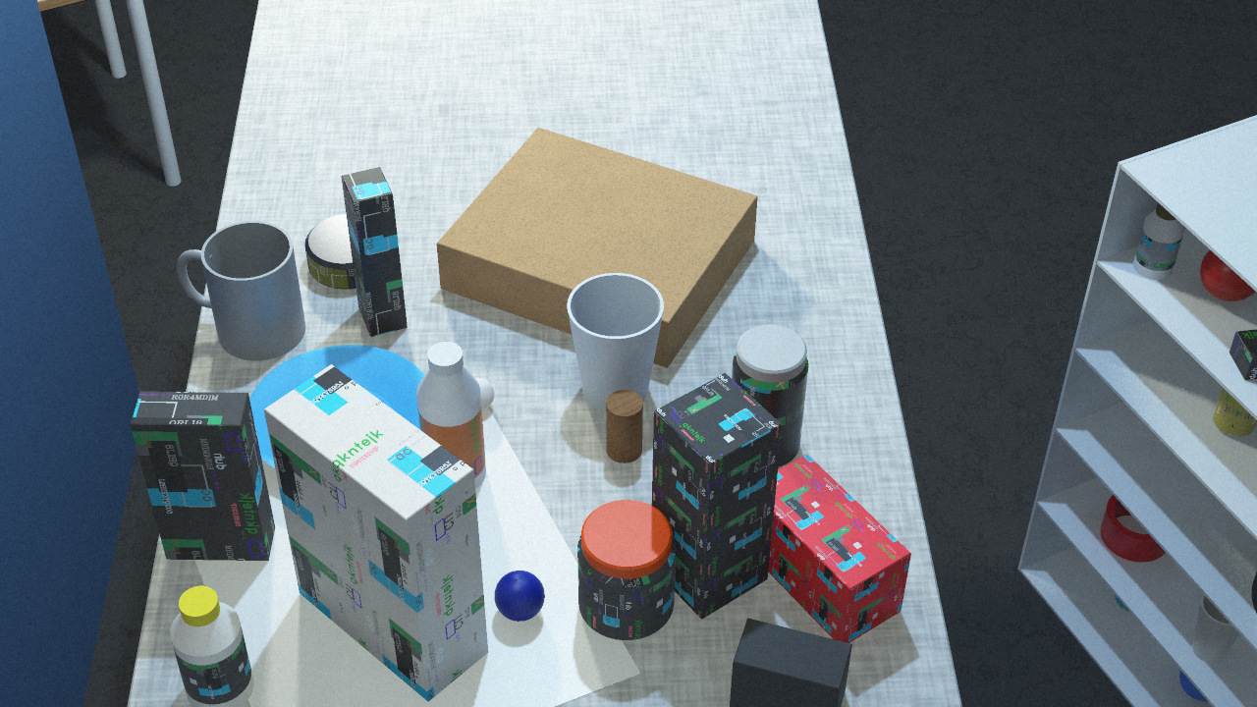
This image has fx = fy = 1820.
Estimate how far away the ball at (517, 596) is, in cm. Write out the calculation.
True size ≈ 4.1 cm
Edge pixels: (501, 613), (536, 578)
Apparent size = √((536 − 501)² + (613 − 578)²) = 49 px
Depth = focal length × true size / apparent size = 1820 × 4.1 / 49 = 152.3 cm
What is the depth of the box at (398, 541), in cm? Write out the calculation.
True size ≈ 22.9 cm
Edge pixels: (268, 431), (484, 614)
Apparent size = √((484 − 268)² + (614 − 431)²) = 283 px
Depth = focal length × true size / apparent size = 1820 × 22.9 / 283 = 147.3 cm
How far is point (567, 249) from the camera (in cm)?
179.4
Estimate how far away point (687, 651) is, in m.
1.525
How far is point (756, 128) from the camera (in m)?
2.038
